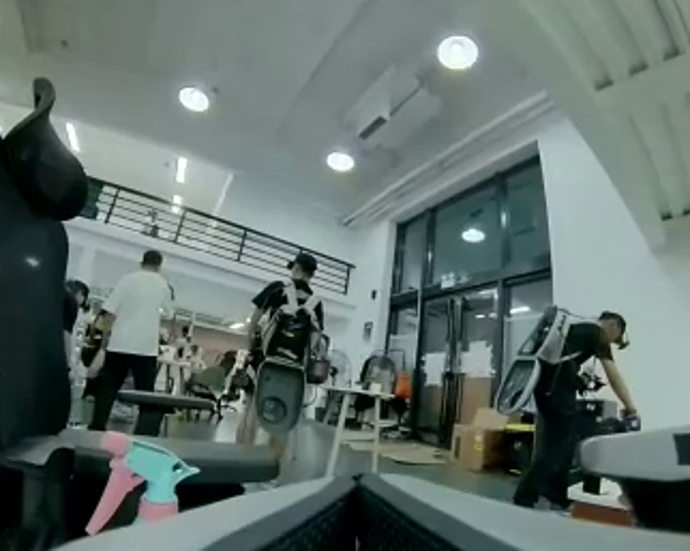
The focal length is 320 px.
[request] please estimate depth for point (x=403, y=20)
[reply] approximately 11.3 feet
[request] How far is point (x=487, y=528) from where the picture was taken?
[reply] approximately 0.2 feet
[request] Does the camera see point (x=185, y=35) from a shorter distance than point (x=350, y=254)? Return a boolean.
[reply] true
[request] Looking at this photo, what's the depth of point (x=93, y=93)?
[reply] approximately 13.8 feet
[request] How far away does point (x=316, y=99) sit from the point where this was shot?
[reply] approximately 15.3 feet
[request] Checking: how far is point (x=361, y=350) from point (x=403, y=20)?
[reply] approximately 16.9 feet
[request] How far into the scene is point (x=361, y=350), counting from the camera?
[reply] approximately 19.2 feet
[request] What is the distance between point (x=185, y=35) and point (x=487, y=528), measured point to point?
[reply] approximately 17.4 feet
